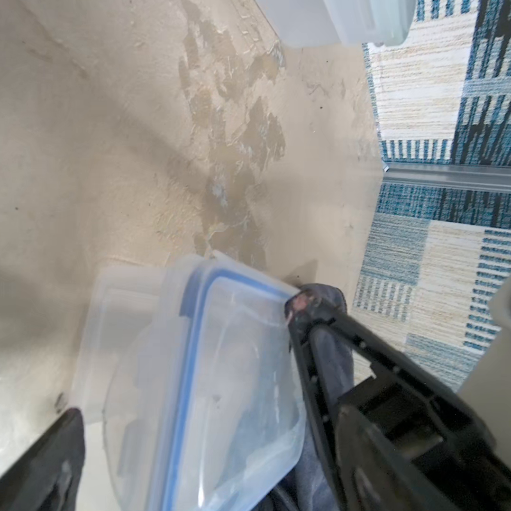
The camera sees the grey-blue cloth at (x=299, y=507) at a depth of 251 mm.
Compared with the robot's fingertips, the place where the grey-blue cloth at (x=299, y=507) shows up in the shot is lower.
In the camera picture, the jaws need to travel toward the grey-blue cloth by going down.
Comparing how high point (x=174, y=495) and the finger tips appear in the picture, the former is lower.
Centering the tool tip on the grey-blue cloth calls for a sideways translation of 68 mm to the right.
